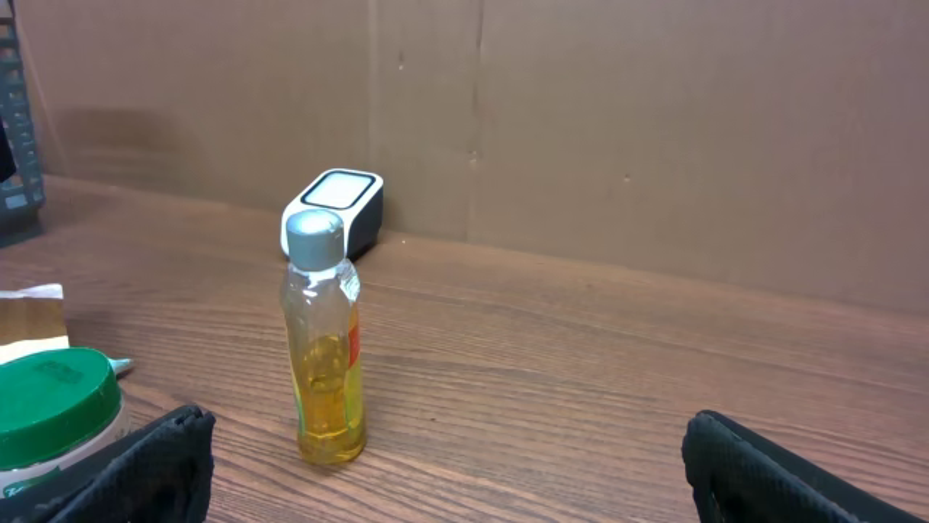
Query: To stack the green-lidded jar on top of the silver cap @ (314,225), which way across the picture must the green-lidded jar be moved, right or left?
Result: right
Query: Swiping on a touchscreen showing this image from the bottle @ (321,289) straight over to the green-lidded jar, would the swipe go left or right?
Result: left
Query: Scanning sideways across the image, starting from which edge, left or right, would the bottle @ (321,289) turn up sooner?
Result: left
